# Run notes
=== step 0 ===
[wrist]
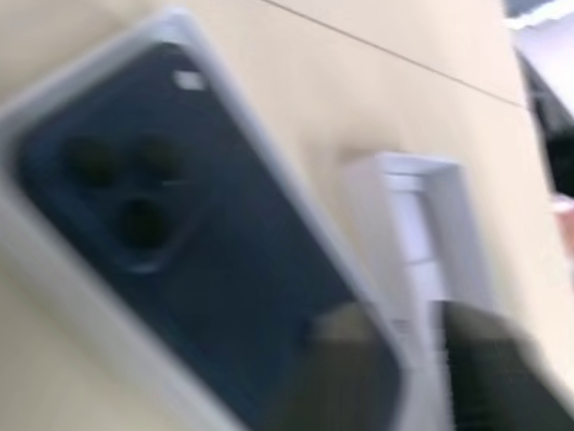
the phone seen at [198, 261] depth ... 167mm.
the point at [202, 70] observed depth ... 201mm.
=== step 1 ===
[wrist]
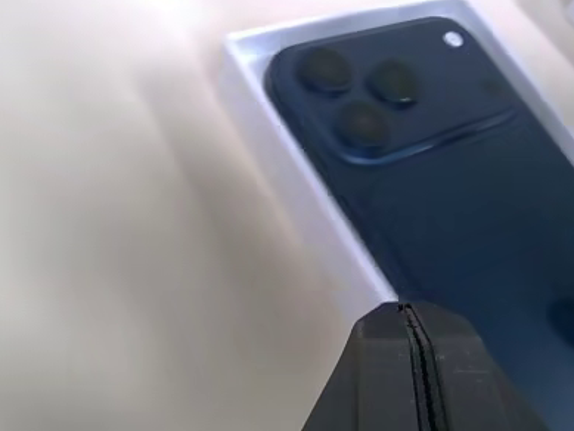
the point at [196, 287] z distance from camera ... 140mm.
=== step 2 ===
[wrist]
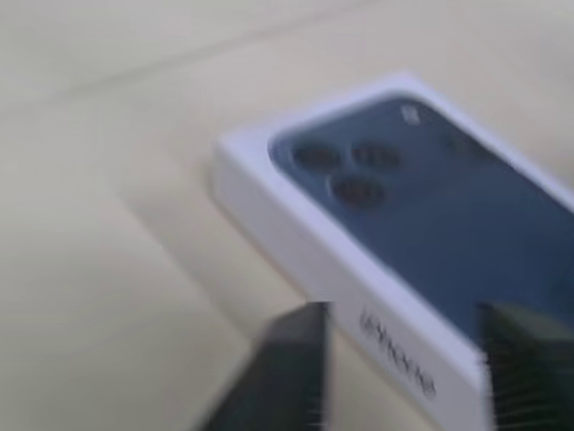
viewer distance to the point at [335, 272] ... 167mm.
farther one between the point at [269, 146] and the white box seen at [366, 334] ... The point at [269, 146].
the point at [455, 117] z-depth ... 223mm.
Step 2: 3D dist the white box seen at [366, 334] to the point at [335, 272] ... 20mm.
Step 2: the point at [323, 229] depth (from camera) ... 170mm.
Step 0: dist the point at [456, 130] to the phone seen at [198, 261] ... 287mm.
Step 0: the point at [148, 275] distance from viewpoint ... 152mm.
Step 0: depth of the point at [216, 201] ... 180mm.
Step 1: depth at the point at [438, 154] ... 158mm.
